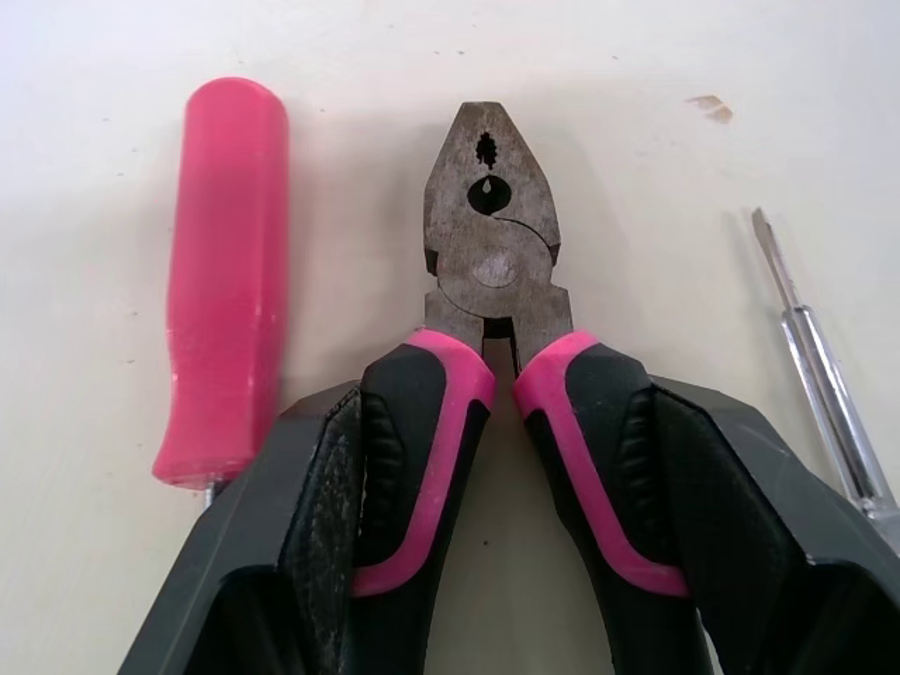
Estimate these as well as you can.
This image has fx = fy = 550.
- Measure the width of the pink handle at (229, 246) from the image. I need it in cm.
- roughly 2.0 cm
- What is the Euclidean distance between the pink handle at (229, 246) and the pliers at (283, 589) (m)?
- Straight line: 0.066 m.
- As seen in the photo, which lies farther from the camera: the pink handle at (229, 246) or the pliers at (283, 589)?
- The pink handle is farther.
